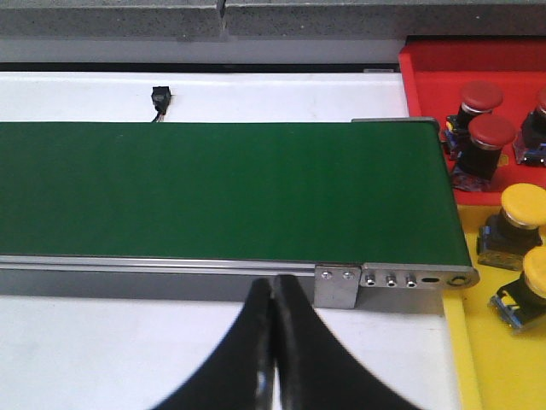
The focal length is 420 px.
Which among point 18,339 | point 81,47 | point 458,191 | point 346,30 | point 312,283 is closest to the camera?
point 312,283

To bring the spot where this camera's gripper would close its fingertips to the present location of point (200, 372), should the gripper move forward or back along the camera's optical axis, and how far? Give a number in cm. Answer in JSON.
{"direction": "back", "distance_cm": 4.6}

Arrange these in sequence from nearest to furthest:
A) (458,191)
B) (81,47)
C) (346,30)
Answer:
(458,191) → (346,30) → (81,47)

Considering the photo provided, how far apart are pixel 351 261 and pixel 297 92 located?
289 millimetres

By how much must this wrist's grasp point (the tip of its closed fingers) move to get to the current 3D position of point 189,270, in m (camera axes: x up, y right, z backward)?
(-0.024, -0.065, -0.196)

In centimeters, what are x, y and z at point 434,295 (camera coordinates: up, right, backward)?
(-8.3, 13.2, -34.9)

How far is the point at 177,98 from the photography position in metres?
0.531

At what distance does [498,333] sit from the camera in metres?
0.325

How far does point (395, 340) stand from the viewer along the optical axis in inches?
13.06

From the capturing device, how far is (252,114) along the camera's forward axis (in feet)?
1.656

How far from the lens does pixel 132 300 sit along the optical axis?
14.41 inches

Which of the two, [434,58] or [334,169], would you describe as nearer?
[334,169]

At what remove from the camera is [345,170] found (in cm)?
35.1

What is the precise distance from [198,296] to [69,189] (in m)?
0.141

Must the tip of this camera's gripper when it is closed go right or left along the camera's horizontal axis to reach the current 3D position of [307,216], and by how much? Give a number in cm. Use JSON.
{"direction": "right", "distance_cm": 2.4}

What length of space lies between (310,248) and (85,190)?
0.641 ft

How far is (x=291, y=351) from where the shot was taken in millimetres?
78

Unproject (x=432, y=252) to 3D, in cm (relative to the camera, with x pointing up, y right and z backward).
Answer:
(-4.0, 11.1, -29.8)

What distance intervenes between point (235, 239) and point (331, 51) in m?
0.316

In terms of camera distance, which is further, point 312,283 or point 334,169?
point 334,169

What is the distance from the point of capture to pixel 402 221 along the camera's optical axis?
12.43 inches

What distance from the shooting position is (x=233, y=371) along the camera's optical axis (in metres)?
0.071

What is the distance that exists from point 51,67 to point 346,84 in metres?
0.409

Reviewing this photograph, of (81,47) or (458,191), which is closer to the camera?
(458,191)

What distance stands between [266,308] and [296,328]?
0.011 meters

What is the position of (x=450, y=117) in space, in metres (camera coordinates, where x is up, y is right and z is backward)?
(0.079, 0.174, -0.420)

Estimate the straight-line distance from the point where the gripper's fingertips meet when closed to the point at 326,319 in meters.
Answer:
0.243
